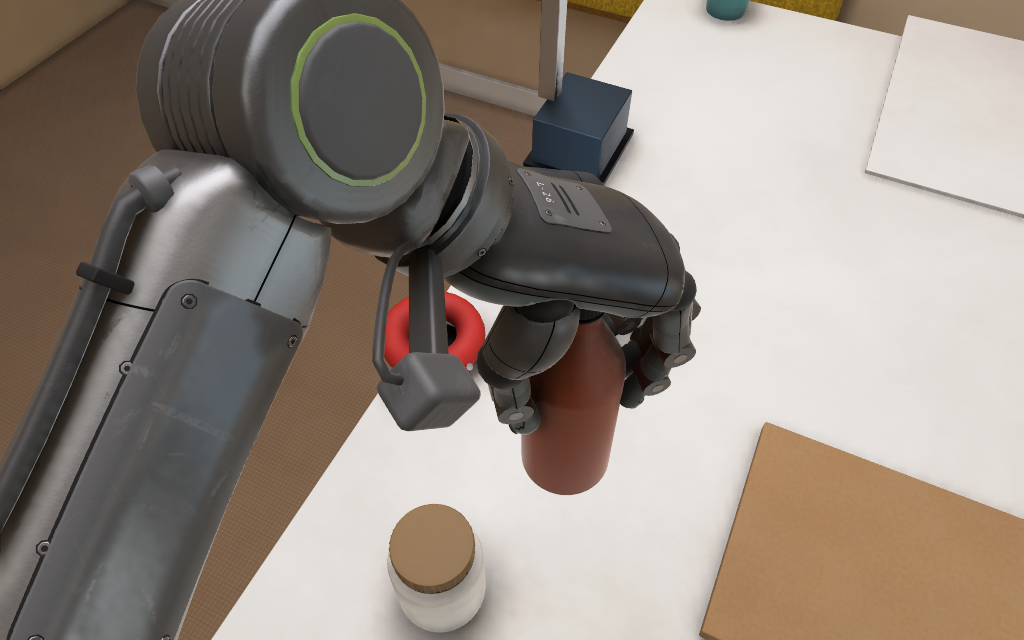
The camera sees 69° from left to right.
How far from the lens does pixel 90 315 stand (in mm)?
194

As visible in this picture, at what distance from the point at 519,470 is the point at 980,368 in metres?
0.60

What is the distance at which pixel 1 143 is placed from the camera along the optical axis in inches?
93.39

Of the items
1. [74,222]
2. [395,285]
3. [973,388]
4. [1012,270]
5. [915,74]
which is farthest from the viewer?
[74,222]

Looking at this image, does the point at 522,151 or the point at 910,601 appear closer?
the point at 910,601

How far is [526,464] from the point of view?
0.49m

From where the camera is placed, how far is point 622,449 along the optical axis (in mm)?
869

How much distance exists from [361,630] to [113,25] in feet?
9.22

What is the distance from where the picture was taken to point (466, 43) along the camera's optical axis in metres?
2.37

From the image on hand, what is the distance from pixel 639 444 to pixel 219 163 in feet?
2.40

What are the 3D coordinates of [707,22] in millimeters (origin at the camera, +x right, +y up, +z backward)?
(370, 564, -1407)

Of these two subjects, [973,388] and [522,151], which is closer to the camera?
[973,388]

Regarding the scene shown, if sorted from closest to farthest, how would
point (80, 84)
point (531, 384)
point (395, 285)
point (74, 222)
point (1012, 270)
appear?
point (531, 384)
point (1012, 270)
point (395, 285)
point (74, 222)
point (80, 84)

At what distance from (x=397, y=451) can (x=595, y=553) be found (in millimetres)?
254

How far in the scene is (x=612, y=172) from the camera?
1155 millimetres

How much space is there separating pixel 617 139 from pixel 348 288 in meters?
1.07

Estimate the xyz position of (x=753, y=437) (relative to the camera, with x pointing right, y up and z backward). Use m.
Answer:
(0.286, -0.139, -0.878)

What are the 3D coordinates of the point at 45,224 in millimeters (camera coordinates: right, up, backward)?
(-1355, 277, -2156)

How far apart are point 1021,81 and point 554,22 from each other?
0.86 metres

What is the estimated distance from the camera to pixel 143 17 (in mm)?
2809

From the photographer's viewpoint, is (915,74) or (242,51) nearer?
(242,51)

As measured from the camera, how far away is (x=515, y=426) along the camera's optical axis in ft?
1.37

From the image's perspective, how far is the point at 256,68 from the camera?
19.2 cm
